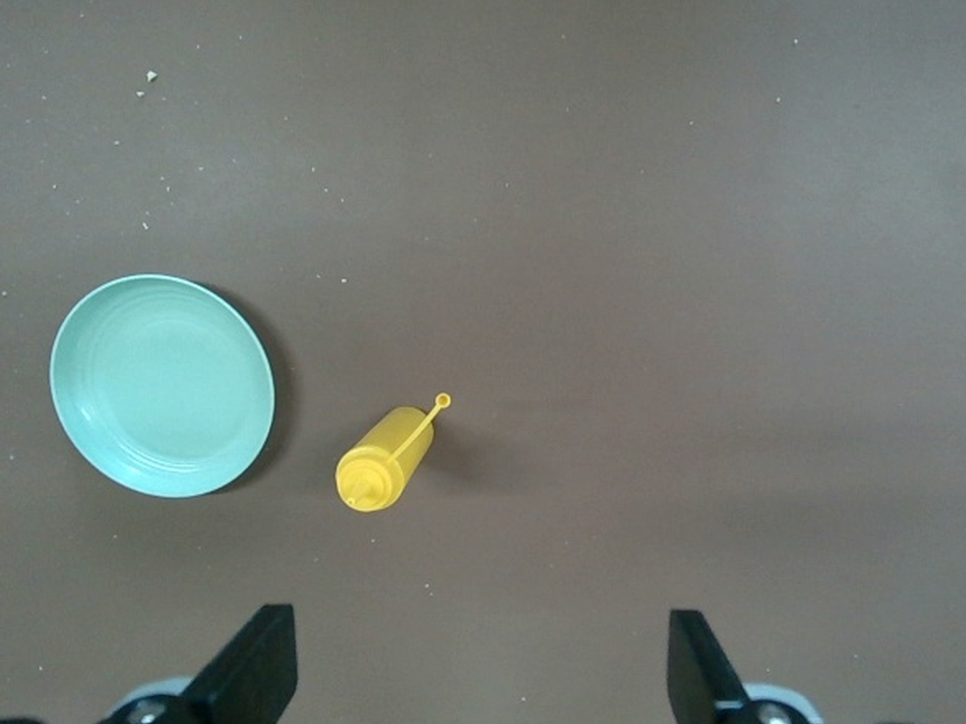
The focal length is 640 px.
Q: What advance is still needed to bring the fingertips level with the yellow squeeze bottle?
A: Approx. 10.3 inches.
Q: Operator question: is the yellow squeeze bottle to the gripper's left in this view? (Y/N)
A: Y
